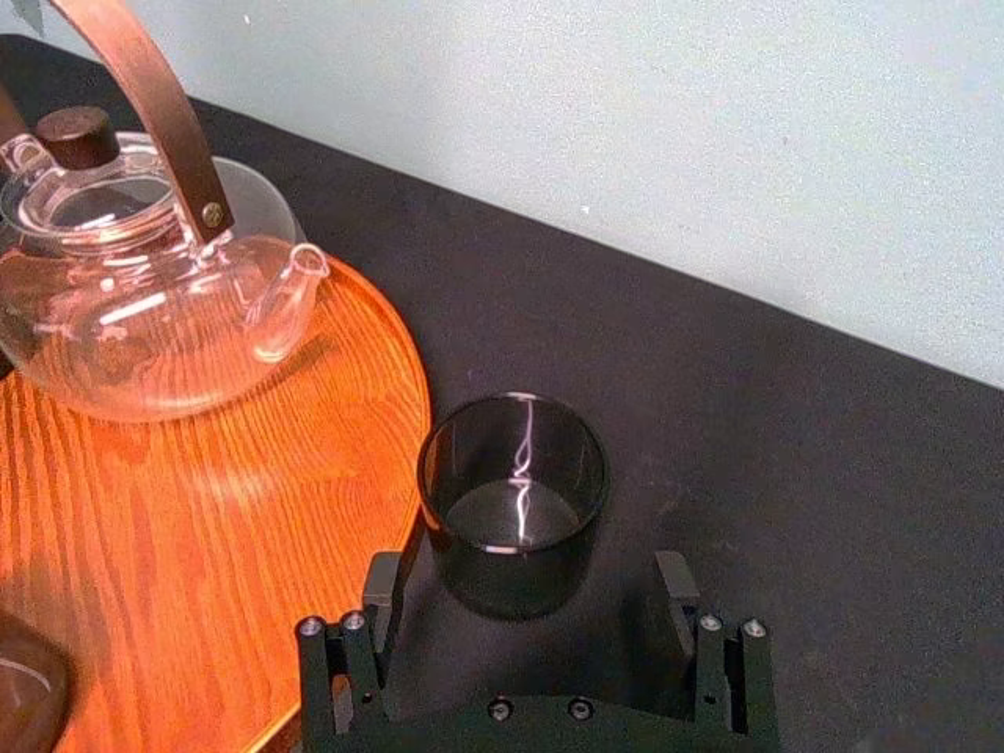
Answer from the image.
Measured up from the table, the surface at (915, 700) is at 0.0 centimeters.
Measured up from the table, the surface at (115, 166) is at 10.4 centimeters.
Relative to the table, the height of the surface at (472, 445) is 3.5 centimeters.
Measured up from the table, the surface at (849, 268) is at 3.3 centimeters.
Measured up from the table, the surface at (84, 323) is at 6.6 centimeters.
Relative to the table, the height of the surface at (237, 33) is 6.6 centimeters.
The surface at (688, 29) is 12.8 centimeters above the table.
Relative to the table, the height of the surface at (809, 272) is 2.3 centimeters.
